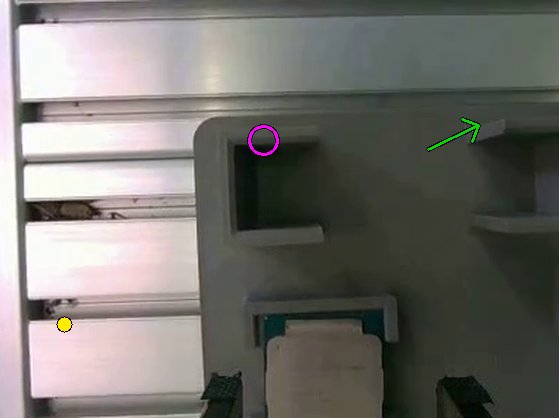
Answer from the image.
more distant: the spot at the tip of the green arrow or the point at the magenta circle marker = The spot at the tip of the green arrow
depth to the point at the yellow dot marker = 23.0 centimetres
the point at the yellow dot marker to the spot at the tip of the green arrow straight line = 18.3 centimetres
